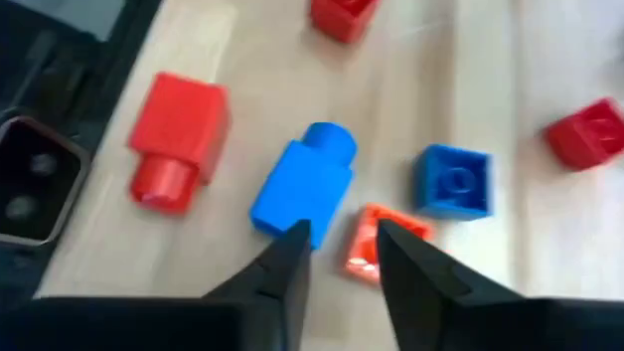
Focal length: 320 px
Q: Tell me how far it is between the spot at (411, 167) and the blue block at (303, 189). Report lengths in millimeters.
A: Around 72 millimeters.
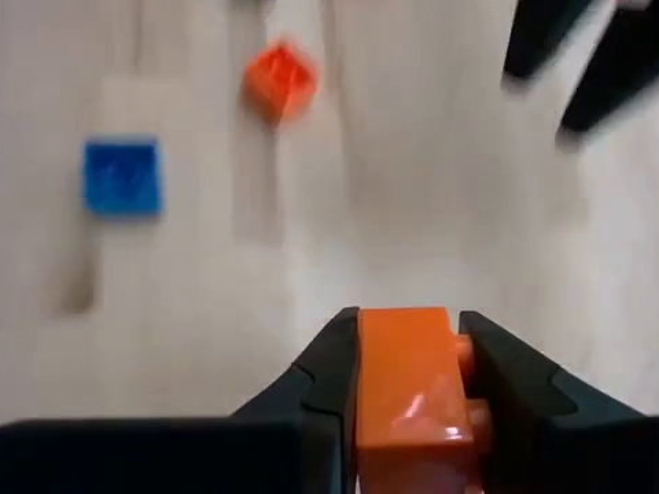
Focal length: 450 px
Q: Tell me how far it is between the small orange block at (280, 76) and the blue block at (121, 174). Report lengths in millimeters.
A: Around 102 millimeters.
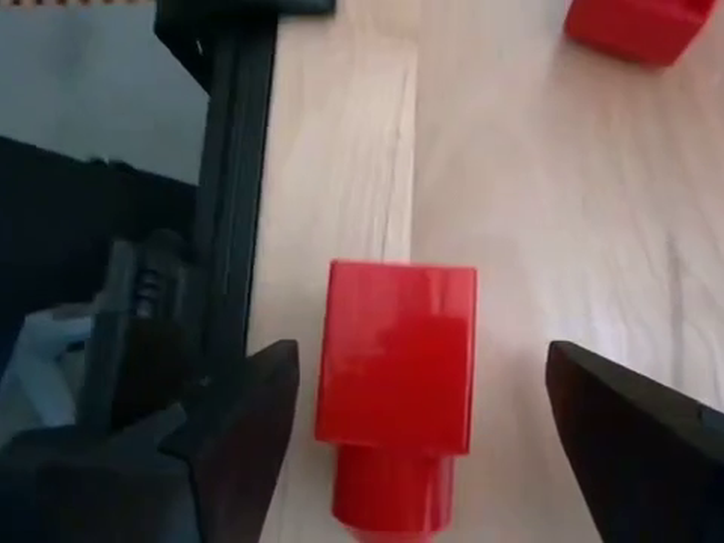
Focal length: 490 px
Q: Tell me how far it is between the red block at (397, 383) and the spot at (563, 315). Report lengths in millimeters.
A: Around 55 millimeters.
